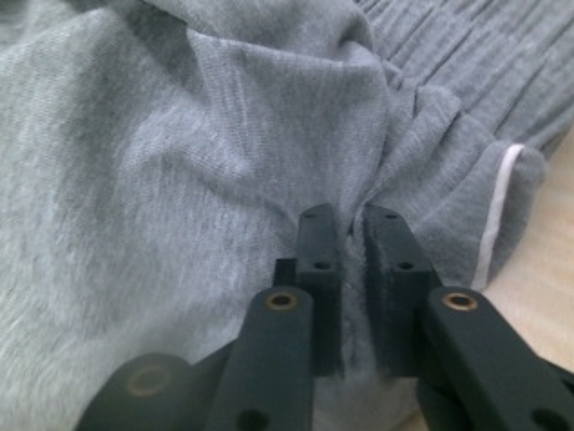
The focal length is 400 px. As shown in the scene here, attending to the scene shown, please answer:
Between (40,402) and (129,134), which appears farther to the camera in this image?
(129,134)

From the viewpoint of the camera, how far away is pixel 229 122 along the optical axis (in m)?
0.125

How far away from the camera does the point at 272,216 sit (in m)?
0.114

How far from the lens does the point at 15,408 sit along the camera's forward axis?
9.8 centimetres

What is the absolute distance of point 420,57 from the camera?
127 mm

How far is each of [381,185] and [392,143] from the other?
1.5 centimetres

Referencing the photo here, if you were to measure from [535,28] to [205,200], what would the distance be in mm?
113

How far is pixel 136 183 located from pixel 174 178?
1.2cm

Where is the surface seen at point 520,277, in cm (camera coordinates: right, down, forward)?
(6.6, 1.8, 10.7)

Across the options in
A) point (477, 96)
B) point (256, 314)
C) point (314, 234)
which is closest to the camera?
point (256, 314)

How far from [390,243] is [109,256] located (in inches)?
3.18

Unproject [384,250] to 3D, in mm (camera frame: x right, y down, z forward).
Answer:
(21, 7, 82)

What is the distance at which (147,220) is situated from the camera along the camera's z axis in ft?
0.398

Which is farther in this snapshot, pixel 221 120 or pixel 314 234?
pixel 221 120

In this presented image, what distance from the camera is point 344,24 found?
0.130 metres

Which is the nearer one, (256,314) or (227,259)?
(256,314)

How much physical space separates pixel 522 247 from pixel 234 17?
0.112m

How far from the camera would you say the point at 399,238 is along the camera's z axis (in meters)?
0.087

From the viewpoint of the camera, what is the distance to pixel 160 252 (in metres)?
0.115

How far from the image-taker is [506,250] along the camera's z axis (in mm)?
93

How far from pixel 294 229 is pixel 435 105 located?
0.179 ft

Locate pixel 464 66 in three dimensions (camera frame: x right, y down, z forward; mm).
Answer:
(55, -46, 117)

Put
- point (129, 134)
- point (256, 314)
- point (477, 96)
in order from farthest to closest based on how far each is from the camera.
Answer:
1. point (129, 134)
2. point (477, 96)
3. point (256, 314)
